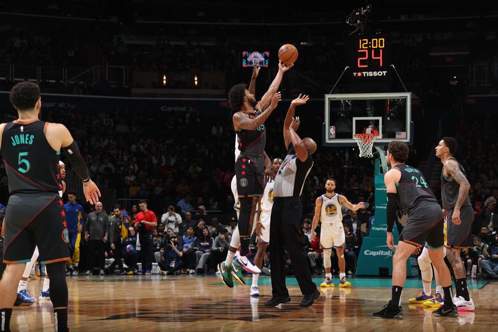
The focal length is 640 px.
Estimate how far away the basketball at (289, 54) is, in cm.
868.8
